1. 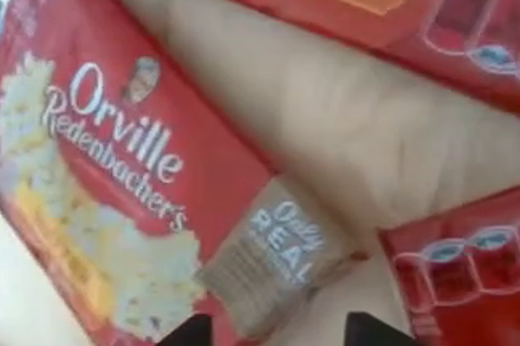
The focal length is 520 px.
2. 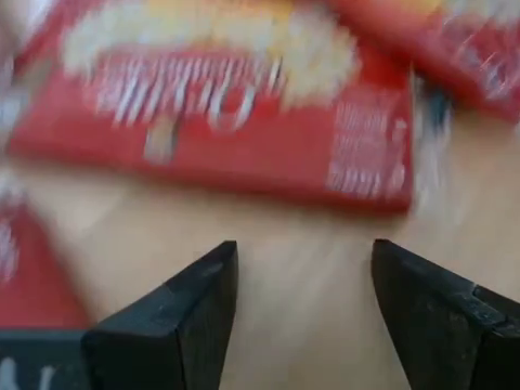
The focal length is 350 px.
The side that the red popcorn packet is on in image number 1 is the left.
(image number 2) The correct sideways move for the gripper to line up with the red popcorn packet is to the right.
